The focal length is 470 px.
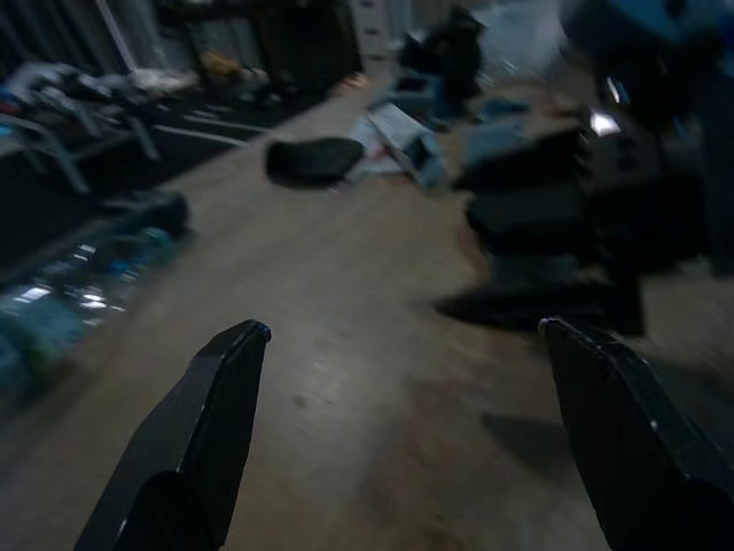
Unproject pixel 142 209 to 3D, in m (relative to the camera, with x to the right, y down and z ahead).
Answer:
(-0.191, -0.052, 0.388)

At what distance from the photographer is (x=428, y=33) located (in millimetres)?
520

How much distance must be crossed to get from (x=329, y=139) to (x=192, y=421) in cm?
45.6

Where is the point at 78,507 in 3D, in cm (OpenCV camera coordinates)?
(-13.0, 10.4, 20.7)

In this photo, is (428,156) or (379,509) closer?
(379,509)

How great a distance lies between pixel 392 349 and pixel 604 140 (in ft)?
0.45

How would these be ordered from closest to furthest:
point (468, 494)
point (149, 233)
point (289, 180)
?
point (468, 494) < point (149, 233) < point (289, 180)

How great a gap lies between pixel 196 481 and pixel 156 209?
1.209ft

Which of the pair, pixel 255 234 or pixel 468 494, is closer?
pixel 468 494

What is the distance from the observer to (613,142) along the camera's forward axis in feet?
0.57

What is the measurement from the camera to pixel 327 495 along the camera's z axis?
18.8 cm

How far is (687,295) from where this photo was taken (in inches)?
9.14

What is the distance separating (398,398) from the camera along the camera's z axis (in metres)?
0.22

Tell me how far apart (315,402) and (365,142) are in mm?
334

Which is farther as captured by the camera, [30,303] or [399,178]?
[399,178]

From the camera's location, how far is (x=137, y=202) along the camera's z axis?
398 millimetres

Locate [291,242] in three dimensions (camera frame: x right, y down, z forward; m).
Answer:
(-0.061, -0.023, 0.357)

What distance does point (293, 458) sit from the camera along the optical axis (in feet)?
0.67

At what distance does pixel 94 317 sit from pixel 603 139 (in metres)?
0.32

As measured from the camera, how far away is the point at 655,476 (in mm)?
68

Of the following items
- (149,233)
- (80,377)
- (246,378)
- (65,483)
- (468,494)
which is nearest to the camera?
(246,378)

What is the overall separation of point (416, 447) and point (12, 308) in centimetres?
24.9

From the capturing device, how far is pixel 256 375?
10.0 cm
